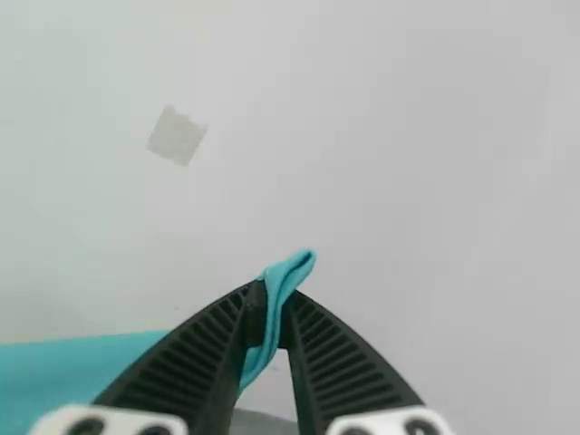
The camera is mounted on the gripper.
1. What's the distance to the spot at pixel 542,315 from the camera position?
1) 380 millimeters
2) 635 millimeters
2
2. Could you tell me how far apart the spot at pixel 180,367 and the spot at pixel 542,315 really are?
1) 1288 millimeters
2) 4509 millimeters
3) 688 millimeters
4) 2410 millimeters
3
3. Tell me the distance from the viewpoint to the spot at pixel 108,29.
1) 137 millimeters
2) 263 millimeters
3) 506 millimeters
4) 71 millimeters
3
